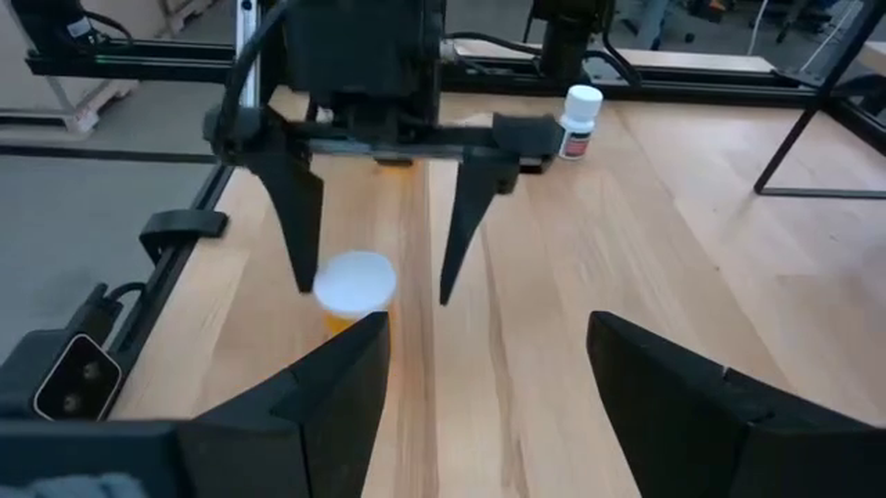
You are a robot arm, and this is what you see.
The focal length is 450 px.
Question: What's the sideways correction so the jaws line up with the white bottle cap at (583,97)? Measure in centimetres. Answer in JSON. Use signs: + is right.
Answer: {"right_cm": 12.0}

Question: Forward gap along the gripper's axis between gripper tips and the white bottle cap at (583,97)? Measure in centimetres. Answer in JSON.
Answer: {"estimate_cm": 35.3}

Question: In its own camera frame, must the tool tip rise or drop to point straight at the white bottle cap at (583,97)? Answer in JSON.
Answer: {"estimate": "up"}

